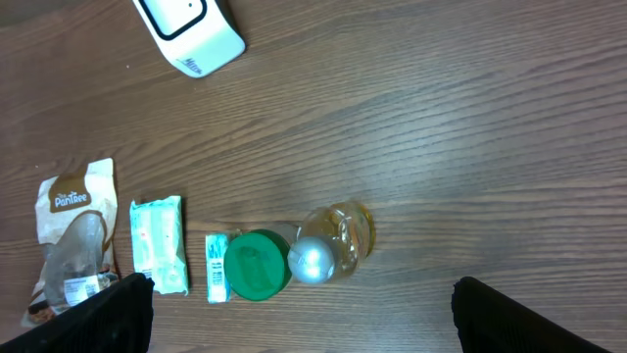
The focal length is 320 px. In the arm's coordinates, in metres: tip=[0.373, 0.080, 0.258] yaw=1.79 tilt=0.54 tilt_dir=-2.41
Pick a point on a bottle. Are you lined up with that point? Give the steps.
Bottle: pixel (334, 244)
Going straight down, the gripper lands at: (380, 215)
Error right in the picture ≈ -0.020 m
Error up in the picture ≈ -0.008 m
Picture right, in the arm's axes = (cos(yaw), sin(yaw)) = (cos(1.79), sin(1.79)) = (-0.217, 0.976)
Picture up, in the arm's axes = (-sin(yaw), cos(yaw)) = (-0.976, -0.217)
Move = error right × picture right + error up × picture up = -0.020 × (-0.217, 0.976) + (-0.008) × (-0.976, -0.217) = (0.012, -0.018) m
Target = tip + move = (0.373, 0.080) + (0.012, -0.018) = (0.385, 0.062) m
Length of the move = √(0.012² + (-0.018)²) = 0.022 m
Lined up (within 0.02 m)? 0.022 ≥ 0.02, so no
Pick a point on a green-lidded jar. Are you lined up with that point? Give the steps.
Green-lidded jar: pixel (258, 273)
Going straight down, the gripper lands at: (380, 215)
Error right in the picture ≈ -0.108 m
Error up in the picture ≈ -0.051 m
Picture right, in the arm's axes = (cos(yaw), sin(yaw)) = (cos(1.79), sin(1.79)) = (-0.217, 0.976)
Picture up, in the arm's axes = (-sin(yaw), cos(yaw)) = (-0.976, -0.217)
Move = error right × picture right + error up × picture up = -0.108 × (-0.217, 0.976) + (-0.051) × (-0.976, -0.217) = (0.073, -0.094) m
Target = tip + move = (0.373, 0.080) + (0.073, -0.094) = (0.446, -0.014) m
Length of the move = √(0.073² + (-0.094)²) = 0.119 m
Lined up (within 0.02 m)? 0.119 ≥ 0.02, so no
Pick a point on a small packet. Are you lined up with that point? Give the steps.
Small packet: pixel (217, 240)
Going straight down, the gripper lands at: (380, 215)
Error right in the picture ≈ -0.176 m
Error up in the picture ≈ -0.030 m
Picture right, in the arm's axes = (cos(yaw), sin(yaw)) = (cos(1.79), sin(1.79)) = (-0.217, 0.976)
Picture up, in the arm's axes = (-sin(yaw), cos(yaw)) = (-0.976, -0.217)
Move = error right × picture right + error up × picture up = -0.176 × (-0.217, 0.976) + (-0.030) × (-0.976, -0.217) = (0.067, -0.165) m
Target = tip + move = (0.373, 0.080) + (0.067, -0.165) = (0.440, -0.085) m
Length of the move = √(0.067² + (-0.165)²) = 0.178 m
Lined up (within 0.02 m)? 0.178 ≥ 0.02, so no
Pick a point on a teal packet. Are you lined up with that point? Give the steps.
Teal packet: pixel (155, 216)
Going straight down, the gripper lands at: (380, 215)
Error right in the picture ≈ -0.285 m
Error up in the picture ≈ -0.008 m
Picture right, in the arm's axes = (cos(yaw), sin(yaw)) = (cos(1.79), sin(1.79)) = (-0.217, 0.976)
Picture up, in the arm's axes = (-sin(yaw), cos(yaw)) = (-0.976, -0.217)
Move = error right × picture right + error up × picture up = -0.285 × (-0.217, 0.976) + (-0.008) × (-0.976, -0.217) = (0.070, -0.276) m
Target = tip + move = (0.373, 0.080) + (0.070, -0.276) = (0.443, -0.196) m
Length of the move = √(0.070² + (-0.276)²) = 0.285 m
Lined up (within 0.02 m)? 0.285 ≥ 0.02, so no
